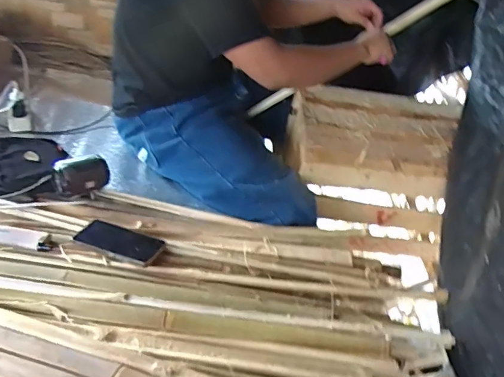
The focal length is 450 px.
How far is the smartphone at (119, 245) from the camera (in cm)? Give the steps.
Opposite edges: (81, 230), (158, 255)
Real size parallel to the image plane ≈ 15.5 cm
Apparent size = √((158 − 81)² + (255 − 230)²) = 81 px
Depth = focal length × real size ÷ apparent size = 450 × 15.5 ÷ 81 = 86.1 cm
